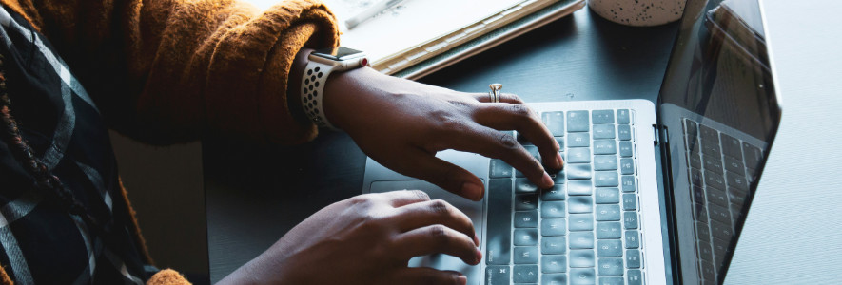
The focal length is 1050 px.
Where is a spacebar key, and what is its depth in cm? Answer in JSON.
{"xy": [499, 221], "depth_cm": 87.2}
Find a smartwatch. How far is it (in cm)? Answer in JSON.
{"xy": [321, 76], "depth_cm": 95.4}
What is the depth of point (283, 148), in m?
0.98
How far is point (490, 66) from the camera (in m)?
1.02
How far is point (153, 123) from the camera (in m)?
1.00
